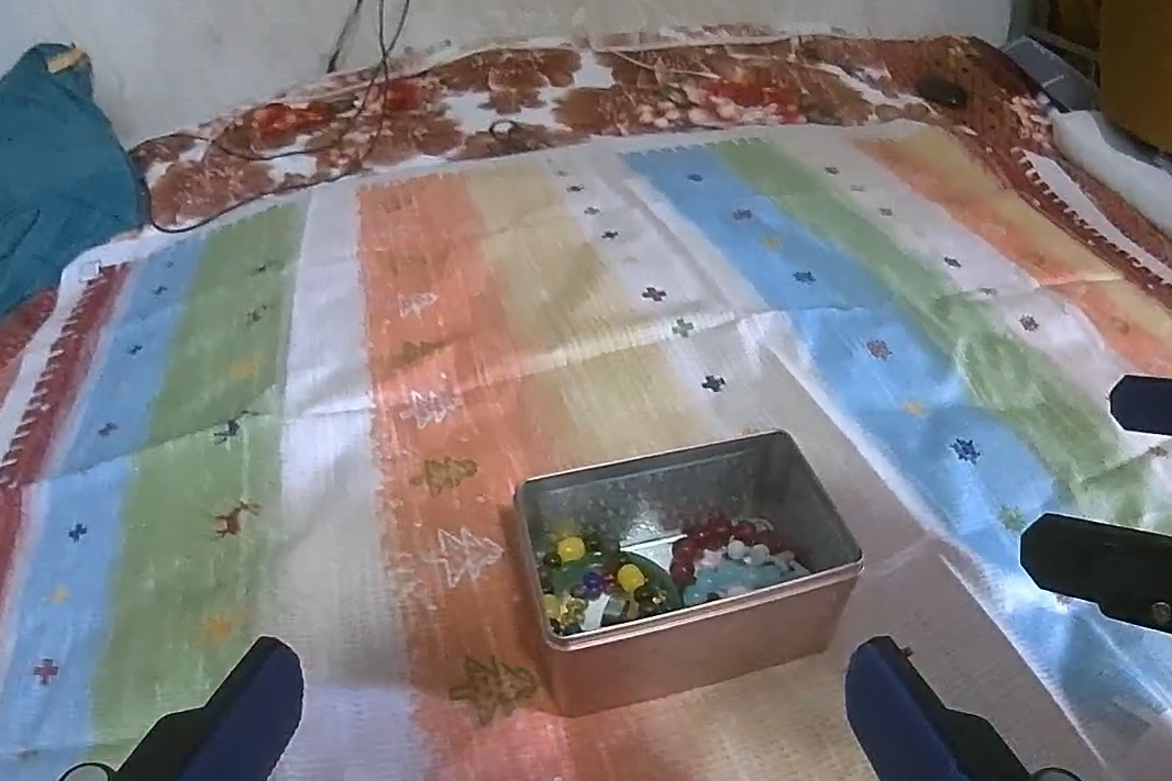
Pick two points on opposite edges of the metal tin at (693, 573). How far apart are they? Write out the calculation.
True size ≈ 11.2 cm
Endpoints: (667, 453), (717, 680)
Size in the image = √((717 − 667)² + (680 − 453)²) = 232 px
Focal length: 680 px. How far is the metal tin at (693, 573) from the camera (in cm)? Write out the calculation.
Depth = focal length × true size ÷ size in the image = 680 × 11.2 ÷ 232 = 32.8 cm
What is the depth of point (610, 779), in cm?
26.9
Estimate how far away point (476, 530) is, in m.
0.374
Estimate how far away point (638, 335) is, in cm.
48.9
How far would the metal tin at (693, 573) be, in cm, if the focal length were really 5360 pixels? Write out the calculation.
Depth = focal length × true size ÷ size in the image = 5360 × 11.2 ÷ 232 = 258.8 cm
